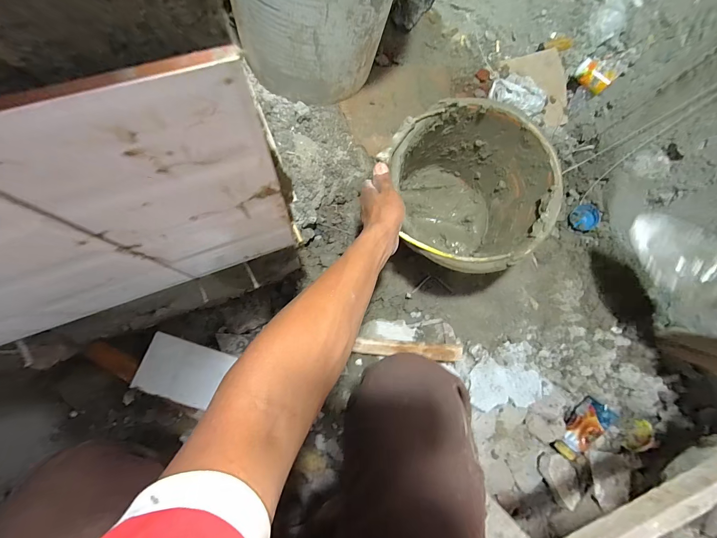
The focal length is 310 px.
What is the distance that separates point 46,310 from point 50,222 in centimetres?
16.5

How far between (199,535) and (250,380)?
88 millimetres

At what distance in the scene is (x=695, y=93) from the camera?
0.533 metres

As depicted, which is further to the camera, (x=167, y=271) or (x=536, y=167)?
(x=536, y=167)

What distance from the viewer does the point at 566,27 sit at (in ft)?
2.581

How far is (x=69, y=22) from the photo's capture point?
109mm

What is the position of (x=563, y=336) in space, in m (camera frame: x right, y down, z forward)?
(0.461, 0.152, 0.705)

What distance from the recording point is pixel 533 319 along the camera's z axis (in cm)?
70.2

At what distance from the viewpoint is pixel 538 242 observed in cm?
49.2

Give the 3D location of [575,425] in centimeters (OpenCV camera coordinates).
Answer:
(46.5, 33.4, 67.0)

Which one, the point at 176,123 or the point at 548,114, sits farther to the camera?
the point at 548,114

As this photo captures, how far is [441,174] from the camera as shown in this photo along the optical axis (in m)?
0.674

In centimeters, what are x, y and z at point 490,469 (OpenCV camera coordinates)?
(27.9, 42.2, 66.0)

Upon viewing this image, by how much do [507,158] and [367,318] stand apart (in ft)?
1.323

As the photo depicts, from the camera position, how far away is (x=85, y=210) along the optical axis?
0.166 m

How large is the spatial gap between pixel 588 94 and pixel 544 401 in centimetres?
72.2

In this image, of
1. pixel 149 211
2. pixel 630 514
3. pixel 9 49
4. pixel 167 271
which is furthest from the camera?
pixel 630 514

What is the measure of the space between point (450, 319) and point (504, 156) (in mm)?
340

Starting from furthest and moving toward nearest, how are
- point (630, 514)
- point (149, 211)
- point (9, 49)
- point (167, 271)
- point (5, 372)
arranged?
1. point (5, 372)
2. point (630, 514)
3. point (167, 271)
4. point (149, 211)
5. point (9, 49)

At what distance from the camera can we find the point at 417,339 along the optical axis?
2.143 feet

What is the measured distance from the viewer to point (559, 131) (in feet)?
2.485

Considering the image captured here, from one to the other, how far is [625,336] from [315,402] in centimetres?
76.5

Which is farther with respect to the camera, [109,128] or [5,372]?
[5,372]
